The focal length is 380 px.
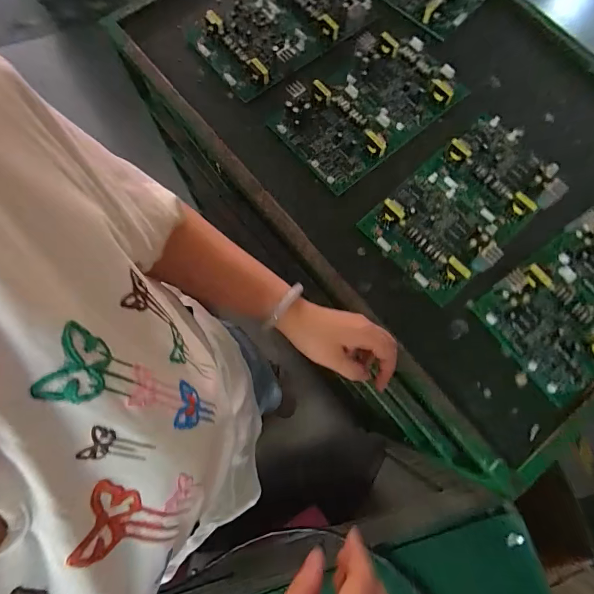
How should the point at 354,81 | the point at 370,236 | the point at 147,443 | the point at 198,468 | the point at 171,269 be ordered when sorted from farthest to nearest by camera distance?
the point at 354,81, the point at 370,236, the point at 171,269, the point at 198,468, the point at 147,443

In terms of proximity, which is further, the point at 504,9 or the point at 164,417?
the point at 504,9

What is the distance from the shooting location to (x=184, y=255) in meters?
0.37

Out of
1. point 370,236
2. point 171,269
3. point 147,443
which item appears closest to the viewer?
point 147,443

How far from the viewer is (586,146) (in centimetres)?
54.6

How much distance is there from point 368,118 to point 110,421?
0.51 metres

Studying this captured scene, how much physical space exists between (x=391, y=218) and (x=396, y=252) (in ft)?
0.15

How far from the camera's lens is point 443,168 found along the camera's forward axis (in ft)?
1.70

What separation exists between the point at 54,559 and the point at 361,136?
52.9 centimetres

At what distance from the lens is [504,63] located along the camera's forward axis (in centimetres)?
55.8

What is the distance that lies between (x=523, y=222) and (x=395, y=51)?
311mm

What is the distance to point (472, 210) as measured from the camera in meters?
0.51

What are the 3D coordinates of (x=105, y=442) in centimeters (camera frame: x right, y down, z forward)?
(-9.9, 7.5, 19.5)

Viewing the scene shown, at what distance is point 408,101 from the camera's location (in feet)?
1.79

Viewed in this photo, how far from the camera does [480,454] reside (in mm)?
428

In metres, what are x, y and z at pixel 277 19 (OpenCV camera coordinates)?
(-0.030, -0.427, 0.581)

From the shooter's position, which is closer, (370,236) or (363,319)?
(363,319)

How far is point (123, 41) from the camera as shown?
548 millimetres

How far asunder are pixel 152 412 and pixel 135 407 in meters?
0.01

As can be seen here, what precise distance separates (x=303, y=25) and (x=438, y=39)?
20.8cm

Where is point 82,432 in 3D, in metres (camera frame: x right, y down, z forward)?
(-0.107, 0.067, 0.188)

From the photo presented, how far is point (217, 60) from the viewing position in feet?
1.84

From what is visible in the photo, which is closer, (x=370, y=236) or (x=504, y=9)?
(x=370, y=236)
